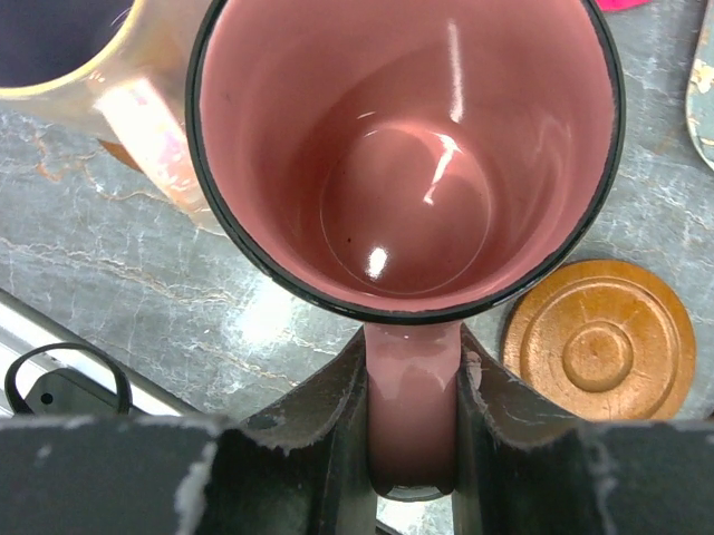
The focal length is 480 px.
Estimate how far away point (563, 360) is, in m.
0.269
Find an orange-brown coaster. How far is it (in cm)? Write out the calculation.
Location: (599, 340)
Endpoints: (505, 340), (694, 340)
Size in the image = 694 - 505 = 189 px
Physical size ≈ 10.6 cm
Depth = focal length × physical size / size in the image = 480 × 10.6 / 189 = 26.9 cm
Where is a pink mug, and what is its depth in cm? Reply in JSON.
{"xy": [407, 167], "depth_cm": 14.8}
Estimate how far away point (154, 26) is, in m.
0.142
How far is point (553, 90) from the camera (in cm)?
11.1
